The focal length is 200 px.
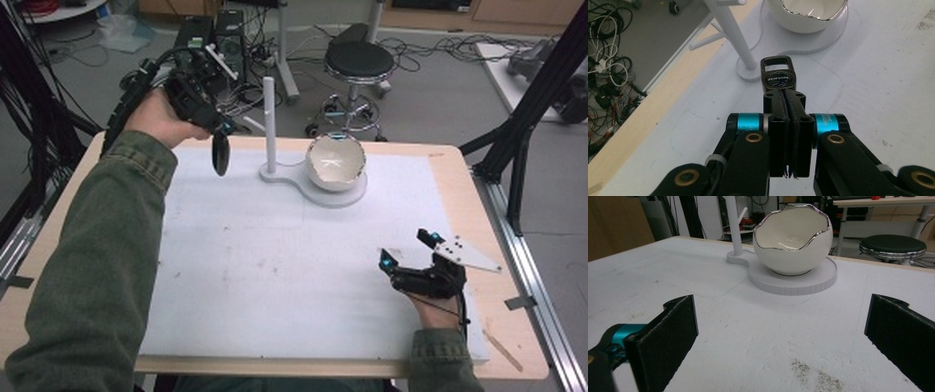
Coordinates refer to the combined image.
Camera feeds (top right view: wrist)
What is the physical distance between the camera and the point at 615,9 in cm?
130.1

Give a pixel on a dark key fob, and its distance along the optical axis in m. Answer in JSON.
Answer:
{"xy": [778, 76], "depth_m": 0.164}

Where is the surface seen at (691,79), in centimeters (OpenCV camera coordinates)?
(-14.5, -3.8, 41.4)

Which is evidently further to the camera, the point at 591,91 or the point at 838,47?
the point at 591,91

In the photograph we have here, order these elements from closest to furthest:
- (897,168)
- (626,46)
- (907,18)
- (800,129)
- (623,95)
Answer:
(800,129) → (897,168) → (907,18) → (623,95) → (626,46)

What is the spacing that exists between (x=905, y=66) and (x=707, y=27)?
1.301 ft

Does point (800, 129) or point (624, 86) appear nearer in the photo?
point (800, 129)

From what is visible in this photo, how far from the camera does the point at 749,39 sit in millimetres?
381

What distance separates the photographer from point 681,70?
0.424 m

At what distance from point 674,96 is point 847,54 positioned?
346mm

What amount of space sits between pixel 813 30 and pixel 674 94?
0.977ft

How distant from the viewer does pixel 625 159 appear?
1.273ft

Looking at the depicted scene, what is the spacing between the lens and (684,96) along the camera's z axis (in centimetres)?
38.7

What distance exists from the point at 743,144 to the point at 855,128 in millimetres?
306

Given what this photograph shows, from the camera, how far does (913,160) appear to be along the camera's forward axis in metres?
0.302

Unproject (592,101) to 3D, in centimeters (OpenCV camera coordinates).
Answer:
(-99.3, 2.1, 116.2)

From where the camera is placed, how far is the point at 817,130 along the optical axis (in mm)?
85

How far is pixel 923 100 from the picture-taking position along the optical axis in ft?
1.052
